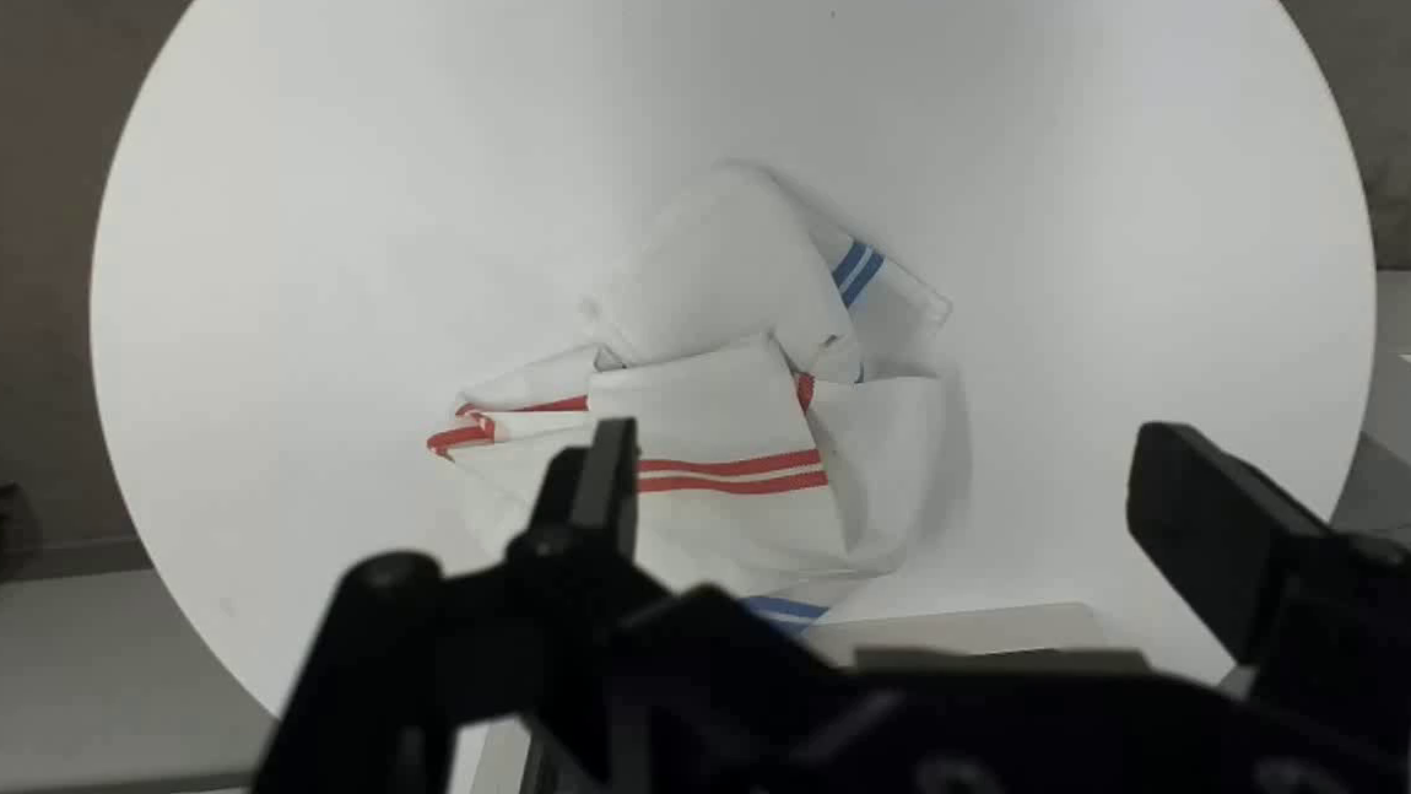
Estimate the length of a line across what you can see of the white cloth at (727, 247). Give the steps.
Actual size ≈ 11.4 cm
Edge pixels: (720, 346), (734, 163)
Apparent size = √((734 − 720)² + (346 − 163)²) = 184 px
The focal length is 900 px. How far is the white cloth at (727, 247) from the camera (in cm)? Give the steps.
Depth = focal length × actual size / apparent size = 900 × 11.4 / 184 = 55.8 cm
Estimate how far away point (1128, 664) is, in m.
0.67
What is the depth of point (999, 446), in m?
0.66
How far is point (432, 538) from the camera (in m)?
0.69
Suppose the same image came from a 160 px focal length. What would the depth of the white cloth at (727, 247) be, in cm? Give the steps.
Depth = focal length × actual size / apparent size = 160 × 11.4 / 184 = 9.9 cm
